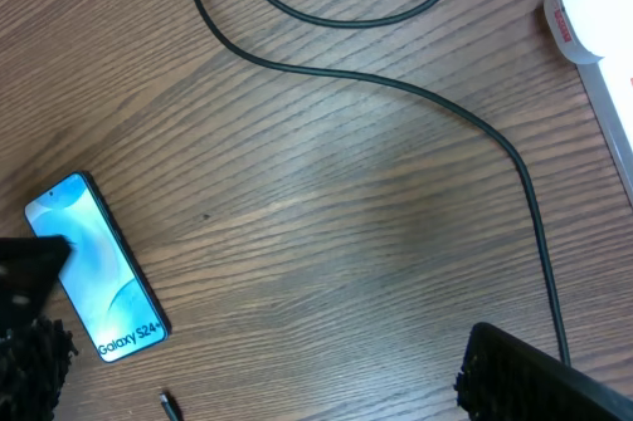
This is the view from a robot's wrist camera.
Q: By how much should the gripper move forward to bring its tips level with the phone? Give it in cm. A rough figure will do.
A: Around 21 cm
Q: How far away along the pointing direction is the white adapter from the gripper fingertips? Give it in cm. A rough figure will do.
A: Around 14 cm
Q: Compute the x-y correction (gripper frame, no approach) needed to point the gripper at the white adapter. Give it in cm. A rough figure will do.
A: 16 cm to the right; 7 cm up
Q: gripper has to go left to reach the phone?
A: Yes
